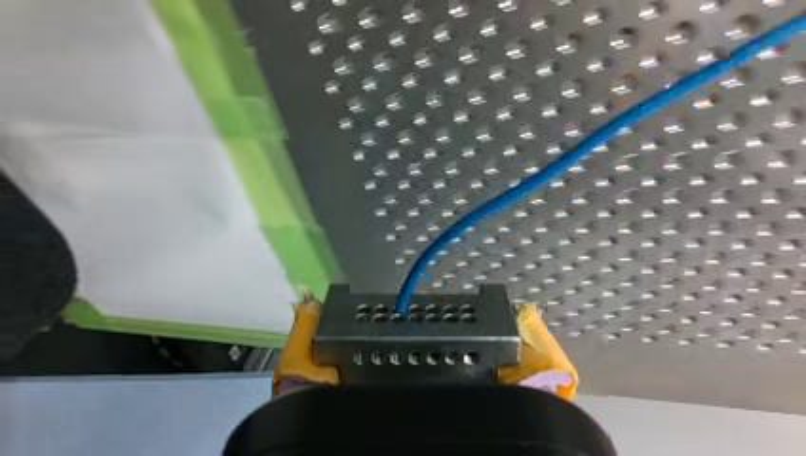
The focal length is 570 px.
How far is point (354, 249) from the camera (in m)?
0.360
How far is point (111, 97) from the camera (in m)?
0.332
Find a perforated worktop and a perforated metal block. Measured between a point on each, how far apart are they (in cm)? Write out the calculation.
Perforated worktop: at (666, 285), depth ≈ 30.9 cm
Perforated metal block: at (415, 333), depth ≈ 11.5 cm
Difference in the image plane ≈ 13.9 cm
Depth difference = 30.9 - 11.5 = 19.4 cm
Distance = sqrt(difference in the image plane^2 + depth difference^2) = sqrt(13.9^2 + 19.4^2) = 23.9 cm
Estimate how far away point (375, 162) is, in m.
0.302
